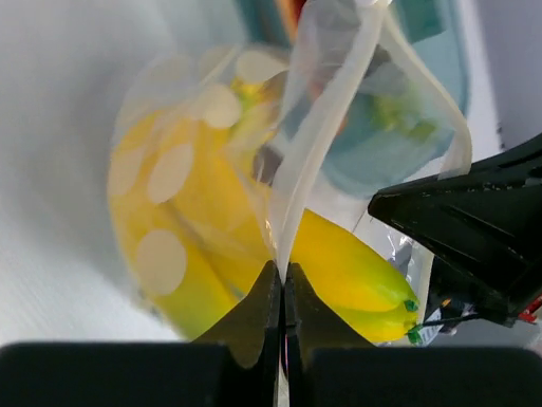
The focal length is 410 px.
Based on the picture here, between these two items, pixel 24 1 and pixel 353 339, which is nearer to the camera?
pixel 353 339

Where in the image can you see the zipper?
[321, 116]

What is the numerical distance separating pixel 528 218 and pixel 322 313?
0.14m

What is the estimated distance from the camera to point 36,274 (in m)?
0.32

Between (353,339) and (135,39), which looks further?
(135,39)

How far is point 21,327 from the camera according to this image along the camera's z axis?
0.32 meters

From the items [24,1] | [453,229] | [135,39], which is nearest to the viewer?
[453,229]

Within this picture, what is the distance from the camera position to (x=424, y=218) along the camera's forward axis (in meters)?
0.21

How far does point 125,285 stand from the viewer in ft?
1.18

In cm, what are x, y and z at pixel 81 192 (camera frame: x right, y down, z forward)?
(-15.1, -0.8, 33.6)

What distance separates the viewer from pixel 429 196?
0.658ft

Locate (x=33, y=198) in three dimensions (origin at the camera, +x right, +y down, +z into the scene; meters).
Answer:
(-0.179, -0.004, 0.318)

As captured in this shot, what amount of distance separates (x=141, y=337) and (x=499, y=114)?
26.28 inches

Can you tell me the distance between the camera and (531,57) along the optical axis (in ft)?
2.15

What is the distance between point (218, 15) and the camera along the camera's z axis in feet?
1.27

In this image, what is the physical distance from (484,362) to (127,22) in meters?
0.38

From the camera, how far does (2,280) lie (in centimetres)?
31.1

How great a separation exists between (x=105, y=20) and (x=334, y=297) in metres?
0.30
